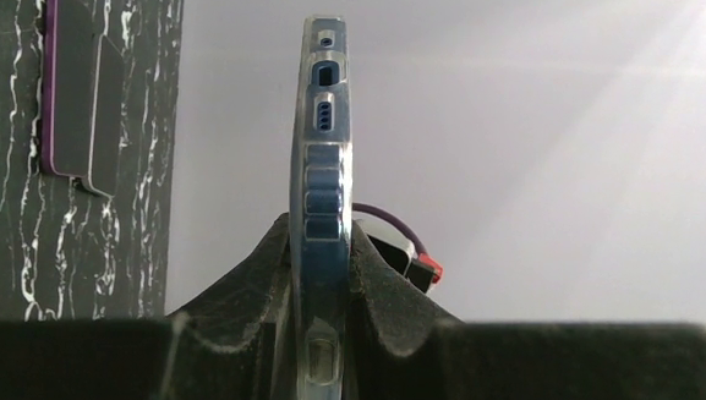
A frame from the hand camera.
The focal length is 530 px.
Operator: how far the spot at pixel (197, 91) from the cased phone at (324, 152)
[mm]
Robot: 770
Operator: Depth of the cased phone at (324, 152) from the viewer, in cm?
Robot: 10.6
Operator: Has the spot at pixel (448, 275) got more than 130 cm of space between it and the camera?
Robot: Nope.
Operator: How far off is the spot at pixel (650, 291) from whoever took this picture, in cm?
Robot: 83.4
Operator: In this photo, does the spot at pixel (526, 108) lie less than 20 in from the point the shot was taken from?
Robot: Nope.
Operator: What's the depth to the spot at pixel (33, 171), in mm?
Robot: 370
